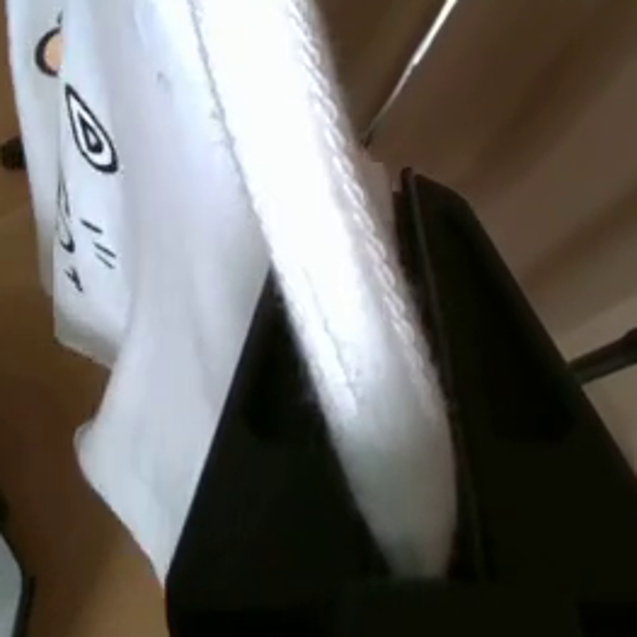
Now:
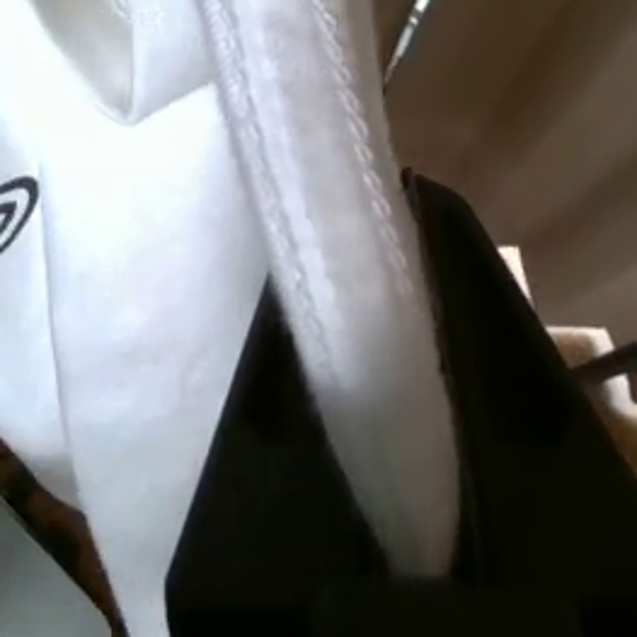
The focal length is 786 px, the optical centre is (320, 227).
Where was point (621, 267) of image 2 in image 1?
[565, 329]
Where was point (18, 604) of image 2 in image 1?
out of view
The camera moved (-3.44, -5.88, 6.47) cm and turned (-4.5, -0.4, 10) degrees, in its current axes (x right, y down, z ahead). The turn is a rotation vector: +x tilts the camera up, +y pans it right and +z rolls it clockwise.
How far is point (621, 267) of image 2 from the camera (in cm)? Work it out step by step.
Same point in image 1: (565, 329)
Lens distortion: small
With the camera's turn undone = (565, 329) rotated by (4.5, 0.4, -10) degrees = (578, 223)
Shift in y = 223 − 267 = -44 px
Pixels from centre = 223 − 227 = -4 px
Depth = (focal length × move down − pixels from centre × move ahead) / shift = (786 × (-5.88) − (-4) × 6.47) / (-44) = (-4621.68 − (-25.88)) / (-44) = -4595.8 / (-44) = 104.5 cm
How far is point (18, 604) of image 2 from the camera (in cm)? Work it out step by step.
Same point in image 1: out of view, so can't triangulate
Estimated depth ≈ 85.2 cm
